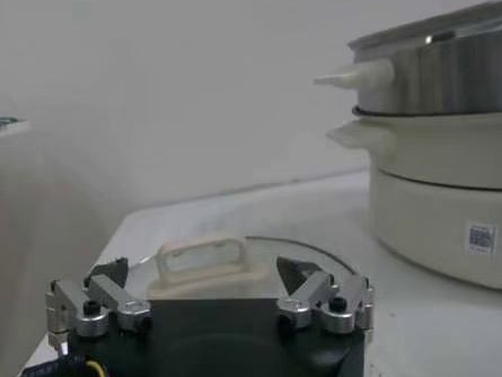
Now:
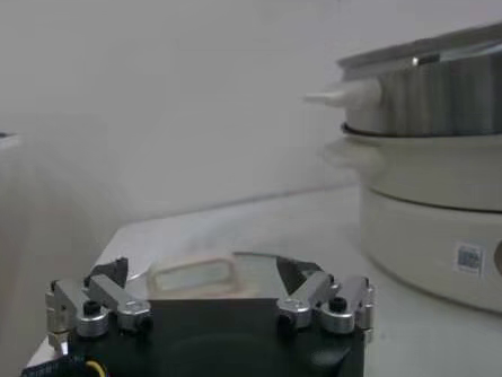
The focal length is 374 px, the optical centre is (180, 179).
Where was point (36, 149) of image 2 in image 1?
[46, 136]
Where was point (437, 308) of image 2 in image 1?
[447, 289]
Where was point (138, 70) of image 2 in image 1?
[147, 56]
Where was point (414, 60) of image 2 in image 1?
[428, 38]
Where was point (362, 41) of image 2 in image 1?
[374, 26]
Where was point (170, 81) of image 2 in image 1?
[179, 68]
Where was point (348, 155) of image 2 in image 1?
[359, 136]
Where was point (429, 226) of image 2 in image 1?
[440, 206]
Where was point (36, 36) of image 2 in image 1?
[46, 23]
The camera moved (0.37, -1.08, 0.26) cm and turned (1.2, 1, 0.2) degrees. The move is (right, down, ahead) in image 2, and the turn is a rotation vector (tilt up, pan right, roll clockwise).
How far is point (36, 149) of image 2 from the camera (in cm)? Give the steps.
In image 1: (46, 136)
Lens distortion: small
Corrected for the turn = (46, 136) rotated by (-1.2, -1, -0.2) degrees = (39, 144)
Disparity in y = 144 − 149 = -5 px, too small to triangulate
Depth by eye ≈ 73.5 cm
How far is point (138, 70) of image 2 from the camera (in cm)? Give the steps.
In image 1: (147, 56)
Lens distortion: small
Corrected for the turn = (147, 56) rotated by (-1.2, -1, -0.2) degrees = (140, 65)
Disparity in y = 65 − 70 = -5 px, too small to triangulate
Depth by eye ≈ 68.2 cm
